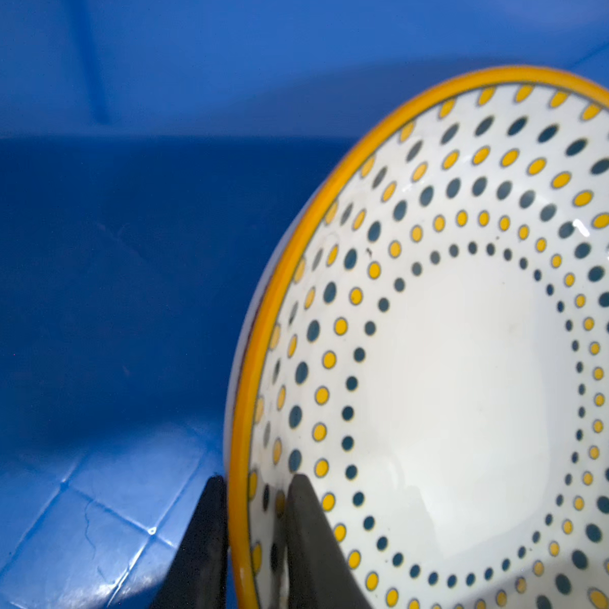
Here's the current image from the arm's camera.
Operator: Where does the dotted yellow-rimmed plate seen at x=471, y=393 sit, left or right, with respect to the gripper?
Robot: For alignment with the dotted yellow-rimmed plate seen at x=471, y=393, the direction of travel is right.
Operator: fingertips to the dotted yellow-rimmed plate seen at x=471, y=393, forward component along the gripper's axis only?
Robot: Along where the gripper points, the separation between its tips and the dotted yellow-rimmed plate seen at x=471, y=393 is 4.2 cm.
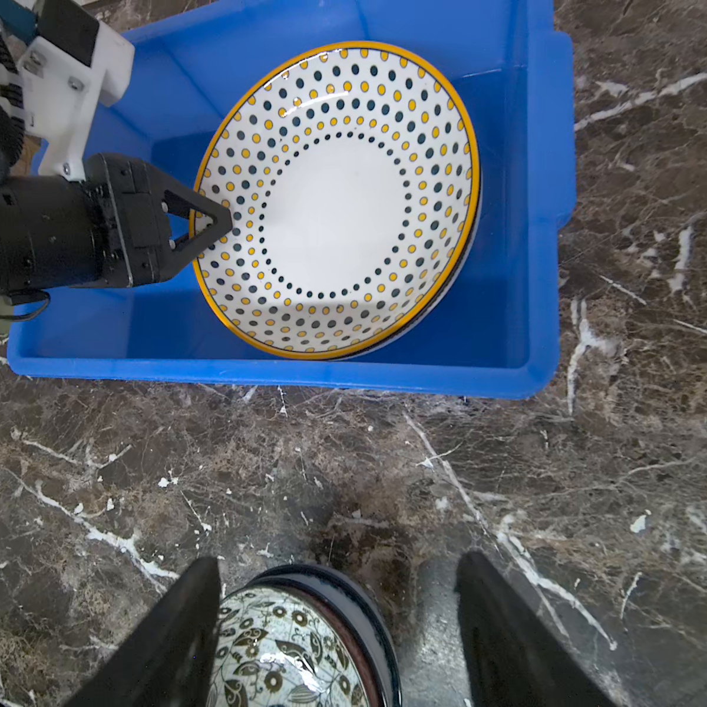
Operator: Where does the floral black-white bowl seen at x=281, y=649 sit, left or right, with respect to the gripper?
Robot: For alignment with the floral black-white bowl seen at x=281, y=649, the direction of travel is left.
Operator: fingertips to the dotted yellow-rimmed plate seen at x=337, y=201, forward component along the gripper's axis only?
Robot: Along where the gripper points, the separation between its tips and the dotted yellow-rimmed plate seen at x=337, y=201 is 24.1 cm.
